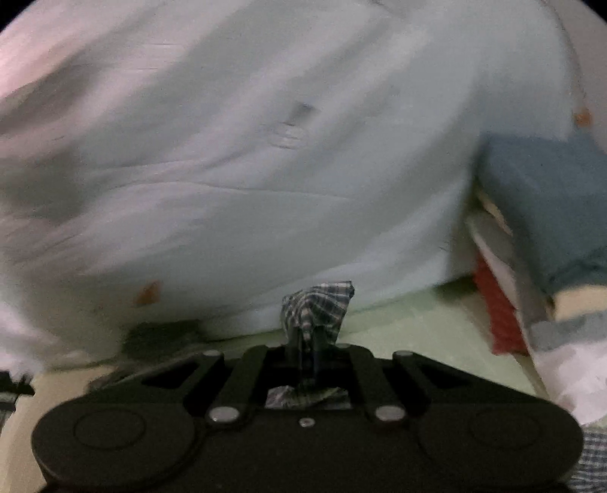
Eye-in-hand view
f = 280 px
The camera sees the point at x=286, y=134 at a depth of 26.7 centimetres.
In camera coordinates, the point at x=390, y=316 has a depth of 44.0 centimetres.
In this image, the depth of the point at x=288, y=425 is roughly 5.4 centimetres.
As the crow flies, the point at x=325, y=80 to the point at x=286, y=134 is 7.1 centimetres.
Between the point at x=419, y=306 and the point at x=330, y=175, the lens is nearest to the point at x=330, y=175.
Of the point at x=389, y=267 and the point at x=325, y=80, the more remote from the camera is the point at x=389, y=267.
